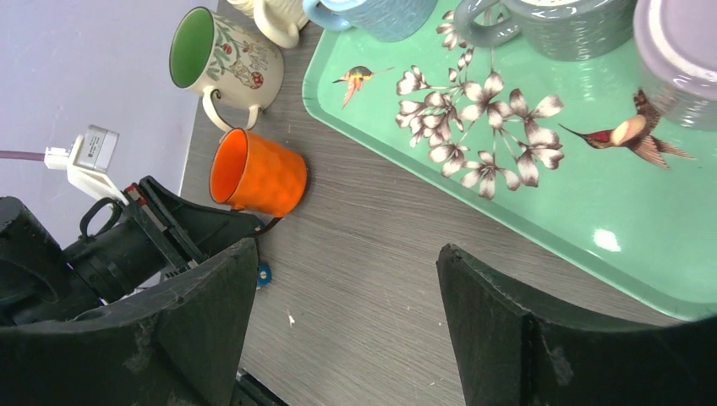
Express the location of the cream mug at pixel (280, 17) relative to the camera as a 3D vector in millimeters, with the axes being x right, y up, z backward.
[-91, 235, -450]
